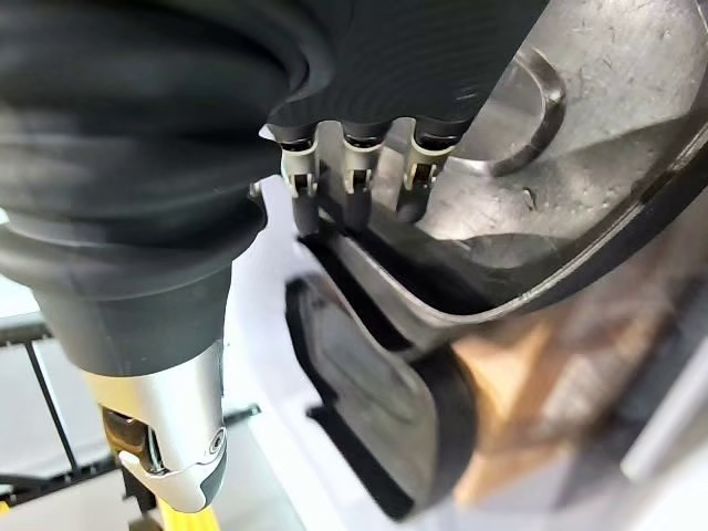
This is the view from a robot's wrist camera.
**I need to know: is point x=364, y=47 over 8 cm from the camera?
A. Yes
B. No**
B.

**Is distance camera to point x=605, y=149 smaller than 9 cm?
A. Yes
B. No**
B.

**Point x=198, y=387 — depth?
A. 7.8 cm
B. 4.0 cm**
A.

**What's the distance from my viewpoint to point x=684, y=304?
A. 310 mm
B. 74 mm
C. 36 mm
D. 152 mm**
D.

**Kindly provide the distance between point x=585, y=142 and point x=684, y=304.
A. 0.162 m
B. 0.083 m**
B.

